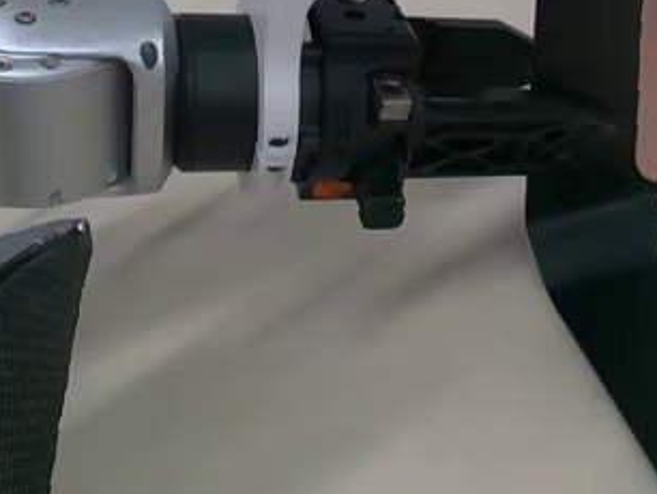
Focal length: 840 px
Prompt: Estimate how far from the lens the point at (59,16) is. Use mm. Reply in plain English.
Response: Around 211 millimeters.

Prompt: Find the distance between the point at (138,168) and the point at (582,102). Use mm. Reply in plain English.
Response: Straight line: 138 millimeters.

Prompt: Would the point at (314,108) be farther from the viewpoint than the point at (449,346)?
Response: no

